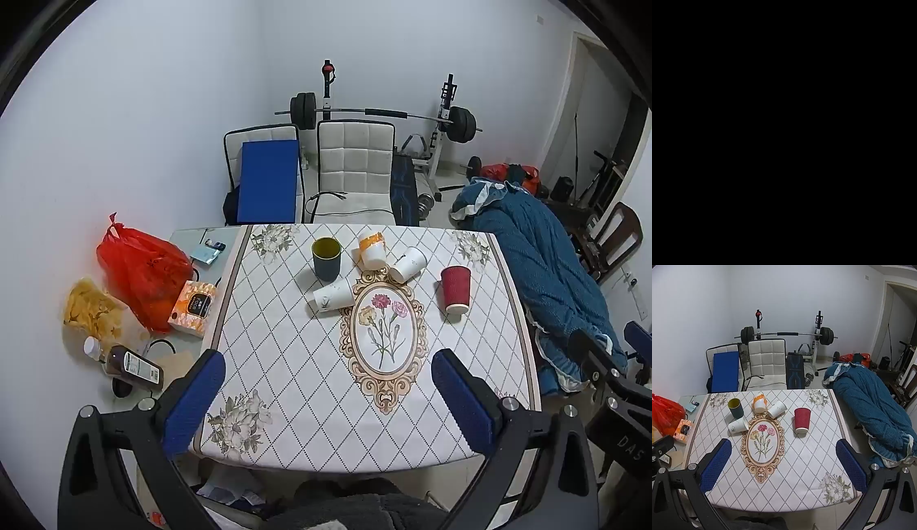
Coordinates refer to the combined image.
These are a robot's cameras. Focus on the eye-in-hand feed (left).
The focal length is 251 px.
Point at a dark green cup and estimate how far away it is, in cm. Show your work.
Position in the image: (326, 259)
Opposite edges: (312, 259), (340, 259)
Size in the image = 340 - 312 = 28 px
Physical size ≈ 6.6 cm
Depth = focal length × physical size / size in the image = 251 × 6.6 / 28 = 59.2 cm
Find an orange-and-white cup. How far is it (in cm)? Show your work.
Position in the image: (372, 250)
Opposite edges: (371, 234), (373, 270)
Size in the image = √((373 - 371)² + (270 - 234)²) = 36 px
Physical size ≈ 9.8 cm
Depth = focal length × physical size / size in the image = 251 × 9.8 / 36 = 68.3 cm
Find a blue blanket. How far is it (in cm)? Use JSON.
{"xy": [542, 278], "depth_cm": 102.7}
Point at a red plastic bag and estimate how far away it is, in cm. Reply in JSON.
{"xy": [143, 278], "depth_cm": 51.8}
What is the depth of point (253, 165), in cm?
113.4
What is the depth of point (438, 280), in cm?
66.2
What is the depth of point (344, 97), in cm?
176.1
